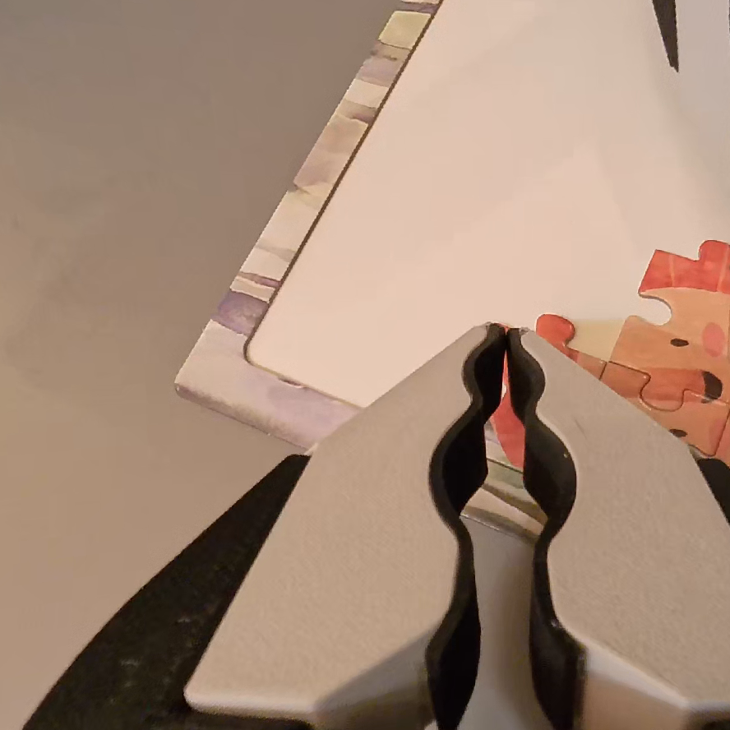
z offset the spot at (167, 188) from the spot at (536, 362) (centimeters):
10.9
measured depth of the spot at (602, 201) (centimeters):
17.4
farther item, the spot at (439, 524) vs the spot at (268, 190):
spot at (268, 190)
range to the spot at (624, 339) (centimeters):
15.8
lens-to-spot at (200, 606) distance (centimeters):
7.9
